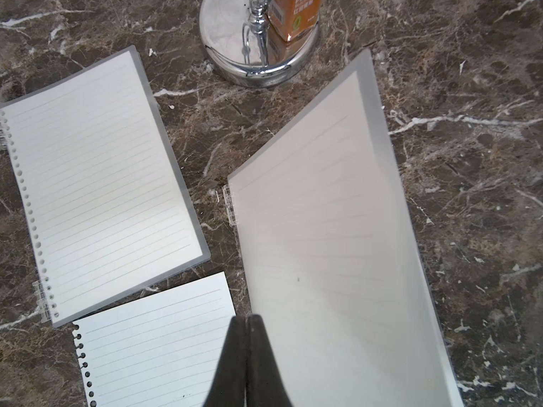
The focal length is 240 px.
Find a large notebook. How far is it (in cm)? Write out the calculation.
Position in the image: (116, 234)
Endpoints: (55, 83), (129, 293)
Size in the image = sqrt((129 - 55)^2 + (293 - 83)^2) = 223 px
Actual size: about 26.0 cm
Distance = focal length * actual size / size in the image = 240 * 26.0 / 223 = 28.0 cm
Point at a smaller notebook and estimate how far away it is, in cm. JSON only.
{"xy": [149, 345], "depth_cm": 25.5}
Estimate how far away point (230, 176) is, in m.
0.27
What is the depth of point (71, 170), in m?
0.28
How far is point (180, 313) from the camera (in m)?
0.26
